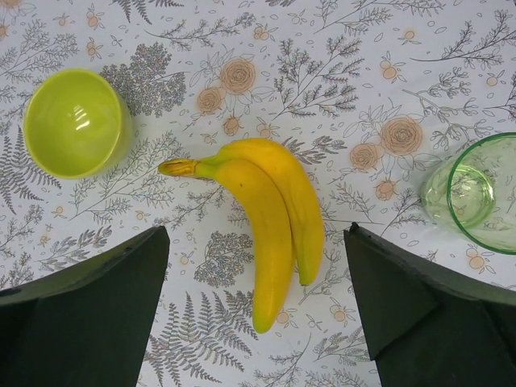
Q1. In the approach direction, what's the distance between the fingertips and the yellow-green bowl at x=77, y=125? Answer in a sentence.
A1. I'd say 20.1 cm.

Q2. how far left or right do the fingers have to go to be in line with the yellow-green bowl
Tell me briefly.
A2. For the yellow-green bowl: 20.1 cm to the left.

